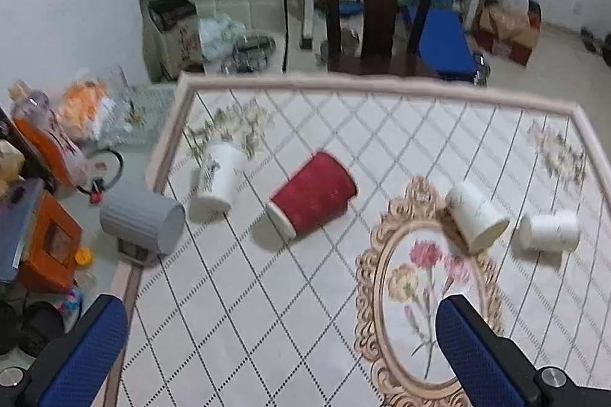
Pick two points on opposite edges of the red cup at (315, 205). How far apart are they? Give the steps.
Real size ≈ 8.4 cm
Edge pixels: (289, 178), (330, 221)
Size in the image = √((330 - 289)² + (221 - 178)²) = 59 px
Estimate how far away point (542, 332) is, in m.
0.410
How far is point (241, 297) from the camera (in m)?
0.478
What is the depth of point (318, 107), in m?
0.671
